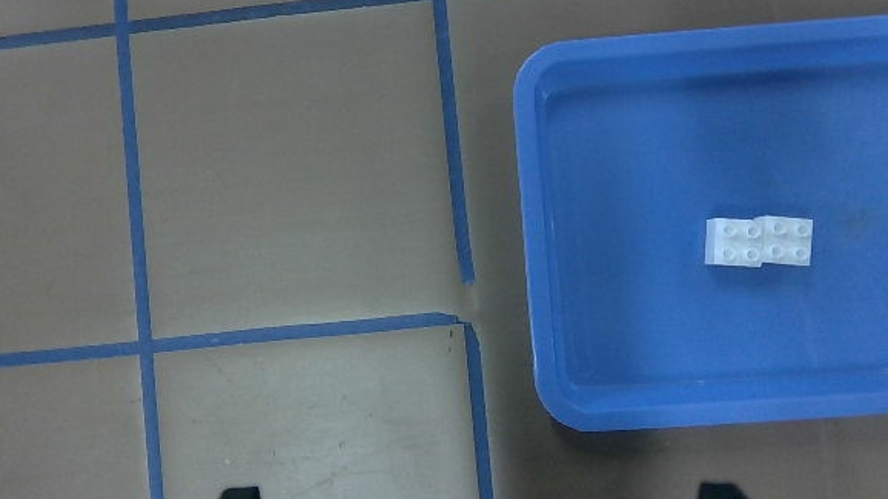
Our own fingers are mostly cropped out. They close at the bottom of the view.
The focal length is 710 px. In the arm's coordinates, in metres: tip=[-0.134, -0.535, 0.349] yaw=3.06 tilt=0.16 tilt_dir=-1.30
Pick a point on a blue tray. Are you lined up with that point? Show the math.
Blue tray: at (650, 135)
Spot straight below the gripper: (474, 339)
Gap right in the image ≈ 0.129 m
Gap up in the image ≈ 0.145 m
Image right, in the arm's axes = (cos(yaw), sin(yaw)) = (cos(3.06), sin(3.06)) = (-0.997, 0.082)
Image up, in the arm's axes = (-sin(yaw), cos(yaw)) = (-0.082, -0.997)
Move = gap right × image right + gap up × image up = 0.129 × (-0.997, 0.082) + 0.145 × (-0.082, -0.997) = (-0.141, -0.134) m
New position = tip + move = (-0.134, -0.535) + (-0.141, -0.134) = (-0.275, -0.669) m
Distance to move = √((-0.141)² + (-0.134)²) = 0.195 m
Lined up (within 0.02 m)? 0.195 ≥ 0.02, so no
